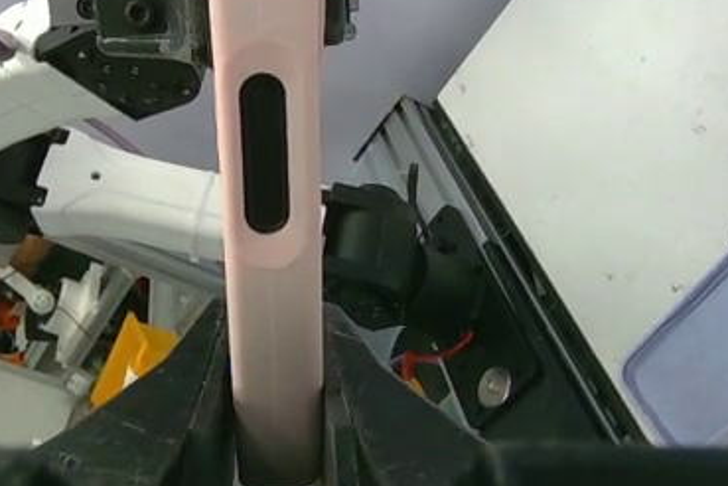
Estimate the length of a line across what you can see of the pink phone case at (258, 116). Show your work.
Actual size ~ 1.2 cm
Endpoints: (218, 119), (318, 112)
Size in pixels = sqrt((318 - 218)**2 + (119 - 112)**2) = 100 px
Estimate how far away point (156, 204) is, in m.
0.518
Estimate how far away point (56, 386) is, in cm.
306.2
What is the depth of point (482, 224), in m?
0.633
